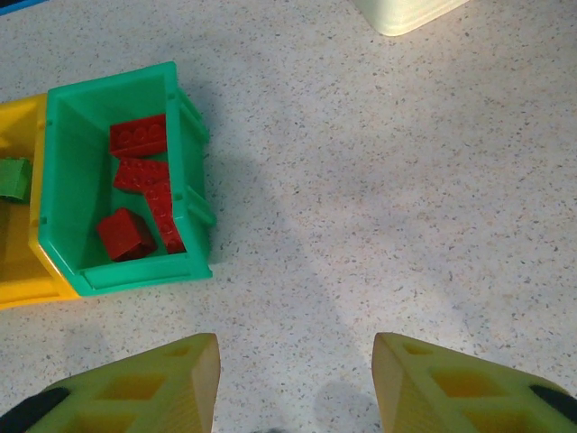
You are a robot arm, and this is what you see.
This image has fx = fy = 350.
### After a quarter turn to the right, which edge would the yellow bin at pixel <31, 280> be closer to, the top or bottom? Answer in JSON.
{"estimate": "top"}

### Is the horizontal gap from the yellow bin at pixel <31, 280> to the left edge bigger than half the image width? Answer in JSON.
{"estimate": "no"}

